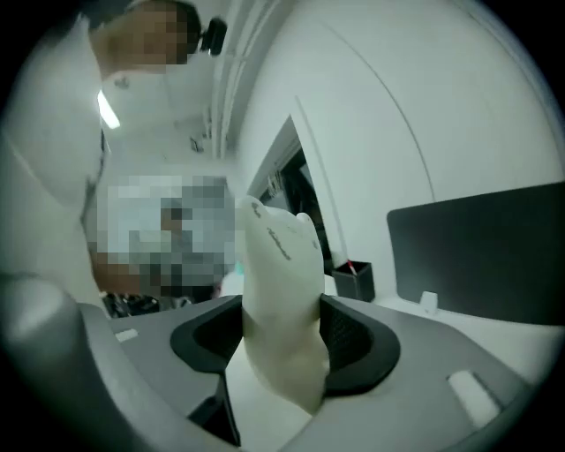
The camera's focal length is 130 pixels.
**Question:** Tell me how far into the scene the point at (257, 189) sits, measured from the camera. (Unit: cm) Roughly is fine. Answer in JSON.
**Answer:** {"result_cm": 221}

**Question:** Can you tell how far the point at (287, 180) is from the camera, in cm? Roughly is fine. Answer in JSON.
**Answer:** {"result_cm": 151}

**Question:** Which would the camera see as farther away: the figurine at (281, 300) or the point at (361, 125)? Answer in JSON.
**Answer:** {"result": "point at (361, 125)"}

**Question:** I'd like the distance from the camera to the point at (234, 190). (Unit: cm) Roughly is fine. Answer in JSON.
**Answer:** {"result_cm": 257}

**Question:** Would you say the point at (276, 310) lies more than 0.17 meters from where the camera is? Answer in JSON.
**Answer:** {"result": false}

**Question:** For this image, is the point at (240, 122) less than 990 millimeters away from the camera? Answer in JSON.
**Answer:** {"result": false}

